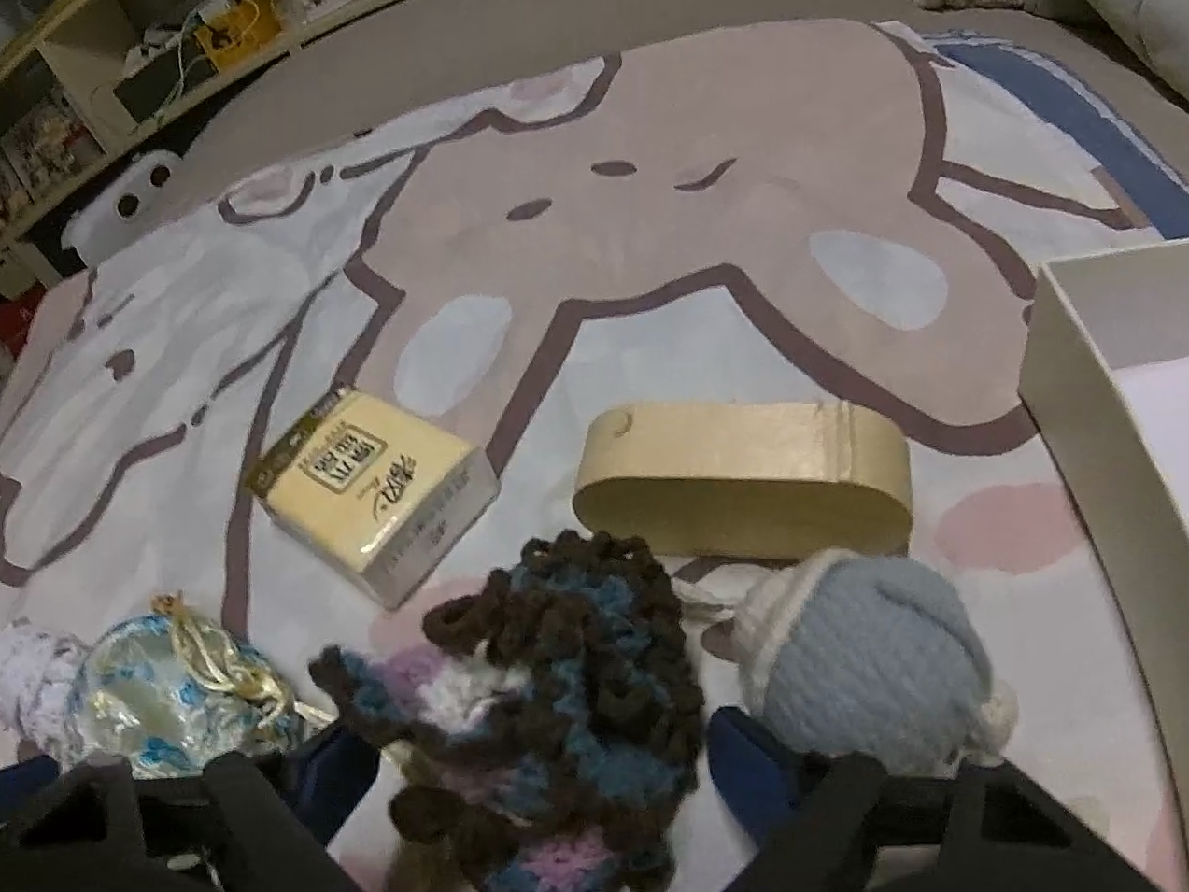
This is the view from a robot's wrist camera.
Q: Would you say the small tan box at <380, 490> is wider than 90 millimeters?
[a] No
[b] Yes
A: [a]
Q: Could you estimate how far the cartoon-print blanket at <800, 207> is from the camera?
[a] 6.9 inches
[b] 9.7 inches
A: [b]
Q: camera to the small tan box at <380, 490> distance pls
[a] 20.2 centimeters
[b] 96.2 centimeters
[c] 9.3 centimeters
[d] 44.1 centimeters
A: [a]
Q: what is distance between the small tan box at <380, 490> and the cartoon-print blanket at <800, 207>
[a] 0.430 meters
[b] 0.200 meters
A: [b]
